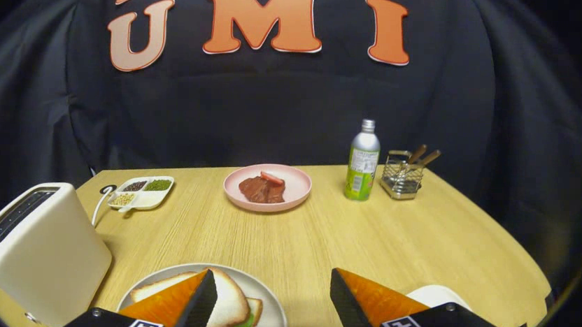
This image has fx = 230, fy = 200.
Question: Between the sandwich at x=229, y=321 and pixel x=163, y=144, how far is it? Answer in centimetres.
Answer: roughly 81.3 centimetres

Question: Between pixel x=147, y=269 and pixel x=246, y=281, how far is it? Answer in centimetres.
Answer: roughly 17.5 centimetres

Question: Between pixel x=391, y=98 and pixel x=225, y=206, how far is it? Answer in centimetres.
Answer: roughly 65.0 centimetres

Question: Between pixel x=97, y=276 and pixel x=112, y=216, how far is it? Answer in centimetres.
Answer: roughly 23.2 centimetres

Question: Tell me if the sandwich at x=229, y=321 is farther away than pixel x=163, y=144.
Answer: no

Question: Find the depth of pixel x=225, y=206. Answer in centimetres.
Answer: Close to 48.7 centimetres.

